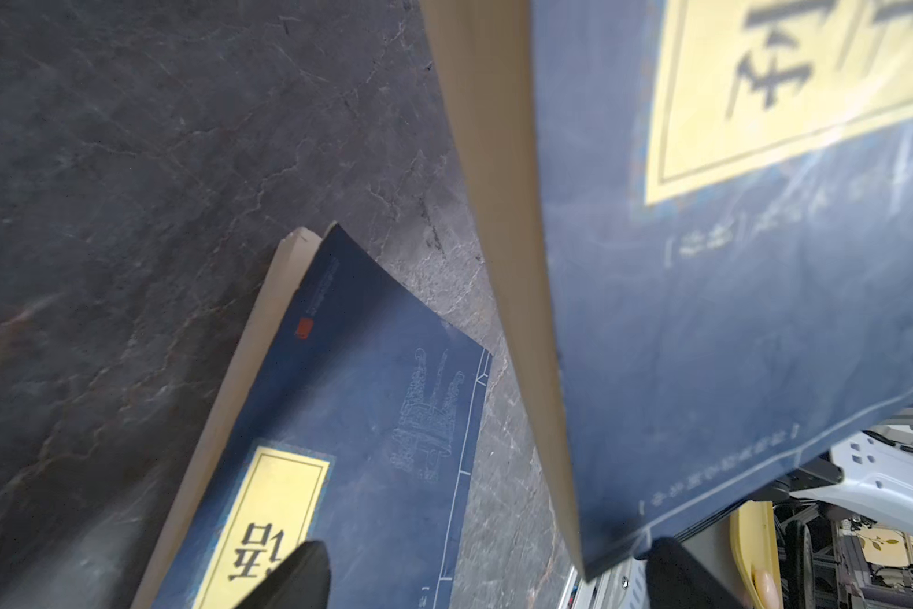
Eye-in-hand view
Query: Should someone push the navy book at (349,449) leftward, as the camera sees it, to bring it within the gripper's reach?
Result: No.
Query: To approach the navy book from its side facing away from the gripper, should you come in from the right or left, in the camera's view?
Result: Left.
